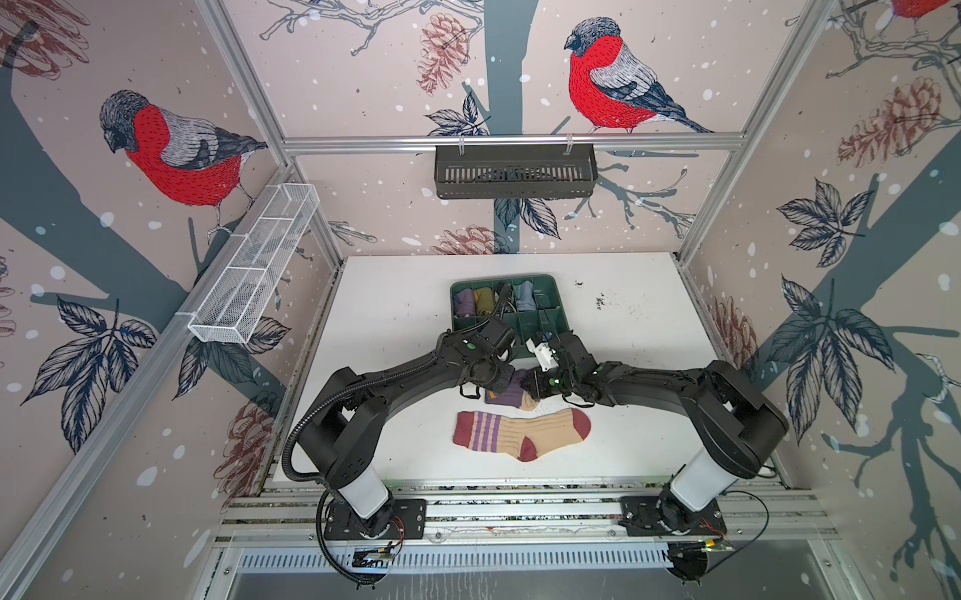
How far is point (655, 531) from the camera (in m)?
0.724
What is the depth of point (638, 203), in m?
1.119
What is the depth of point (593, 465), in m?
0.826
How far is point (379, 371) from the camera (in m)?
0.508
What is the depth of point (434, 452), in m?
0.830
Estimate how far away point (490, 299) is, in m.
1.029
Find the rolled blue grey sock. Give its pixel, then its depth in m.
(526, 301), 1.021 m
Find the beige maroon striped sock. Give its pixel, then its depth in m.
(525, 438), 0.841 m
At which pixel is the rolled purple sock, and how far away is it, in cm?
(467, 301), 102.3 cm
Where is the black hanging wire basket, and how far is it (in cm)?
(502, 174), 107.4 cm
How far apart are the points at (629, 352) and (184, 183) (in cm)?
107.5
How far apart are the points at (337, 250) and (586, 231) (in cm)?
83.7
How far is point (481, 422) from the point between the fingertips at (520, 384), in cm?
13.0
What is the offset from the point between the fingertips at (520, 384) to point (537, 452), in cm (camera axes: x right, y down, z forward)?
3.1, 13.3, -7.8
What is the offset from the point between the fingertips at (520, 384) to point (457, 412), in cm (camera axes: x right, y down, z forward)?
-15.5, 6.3, -2.0
